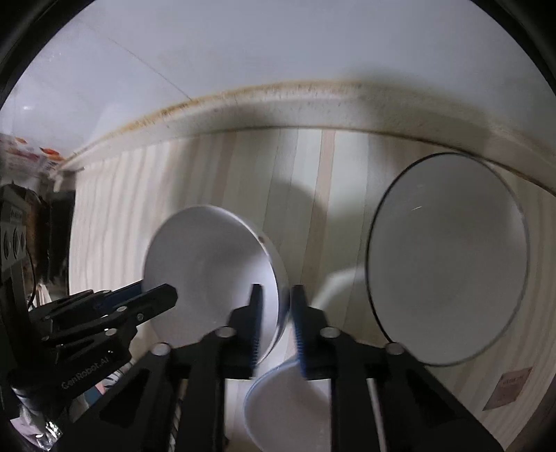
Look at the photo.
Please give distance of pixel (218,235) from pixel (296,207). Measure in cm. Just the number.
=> 7.0
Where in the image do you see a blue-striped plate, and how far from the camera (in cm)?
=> not in this picture
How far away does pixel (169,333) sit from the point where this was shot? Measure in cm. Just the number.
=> 15.0
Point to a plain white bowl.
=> (209,271)
